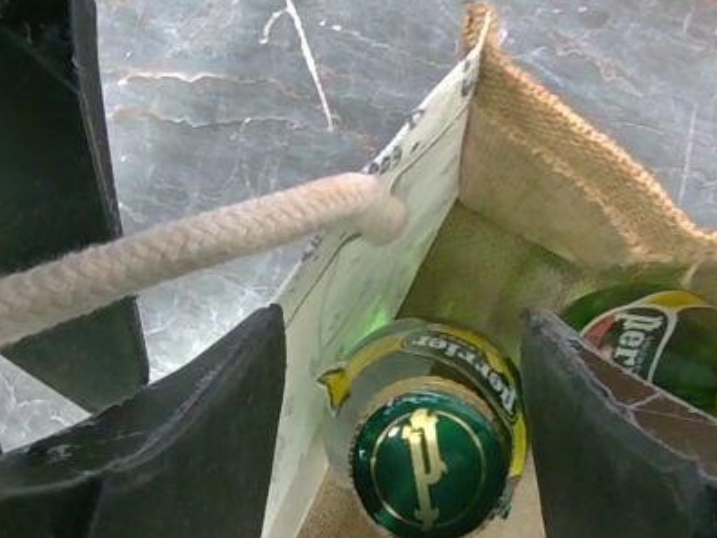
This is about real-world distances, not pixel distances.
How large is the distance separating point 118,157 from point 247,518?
249mm

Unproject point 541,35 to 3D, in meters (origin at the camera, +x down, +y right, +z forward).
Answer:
(-0.108, 0.085, 0.319)

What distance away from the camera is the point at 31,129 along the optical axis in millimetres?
120

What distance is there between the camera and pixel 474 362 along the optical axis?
17.6cm

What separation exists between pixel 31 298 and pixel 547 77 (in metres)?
0.26

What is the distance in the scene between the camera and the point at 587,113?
311 millimetres

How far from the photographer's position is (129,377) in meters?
0.14

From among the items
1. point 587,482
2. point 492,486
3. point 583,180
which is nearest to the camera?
point 587,482

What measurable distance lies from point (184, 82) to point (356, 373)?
8.18 inches

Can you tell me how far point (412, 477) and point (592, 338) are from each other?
0.250ft

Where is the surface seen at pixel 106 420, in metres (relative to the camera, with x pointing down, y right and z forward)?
(0.019, -0.031, 0.091)

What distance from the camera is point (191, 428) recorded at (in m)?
0.09

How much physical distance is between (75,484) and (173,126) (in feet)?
0.94

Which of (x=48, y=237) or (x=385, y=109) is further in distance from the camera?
(x=385, y=109)

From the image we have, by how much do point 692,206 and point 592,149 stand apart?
6.82 inches

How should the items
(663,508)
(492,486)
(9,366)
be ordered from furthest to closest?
(9,366) > (492,486) > (663,508)

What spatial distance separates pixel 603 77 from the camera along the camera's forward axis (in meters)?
0.31

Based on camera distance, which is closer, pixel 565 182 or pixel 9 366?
pixel 565 182

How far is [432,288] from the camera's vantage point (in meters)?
0.30

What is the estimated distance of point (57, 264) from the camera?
0.381 ft

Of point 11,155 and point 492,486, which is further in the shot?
point 492,486

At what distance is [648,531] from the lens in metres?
0.07

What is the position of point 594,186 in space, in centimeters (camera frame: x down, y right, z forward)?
(-2.0, 5.8, 16.9)
